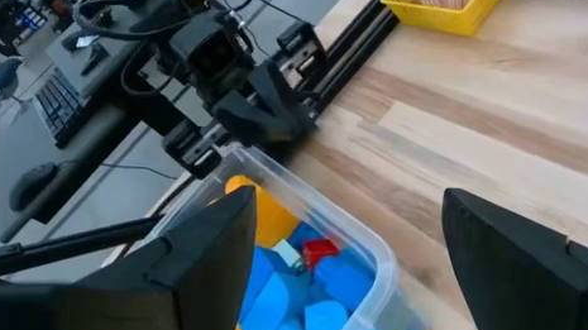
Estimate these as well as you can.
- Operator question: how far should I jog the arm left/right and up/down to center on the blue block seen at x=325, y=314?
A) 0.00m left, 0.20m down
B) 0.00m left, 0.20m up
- A
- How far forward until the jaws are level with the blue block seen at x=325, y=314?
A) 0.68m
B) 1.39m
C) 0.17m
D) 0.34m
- C
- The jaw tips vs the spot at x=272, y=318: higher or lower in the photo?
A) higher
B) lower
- A
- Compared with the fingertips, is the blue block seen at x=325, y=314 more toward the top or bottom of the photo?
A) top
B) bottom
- B
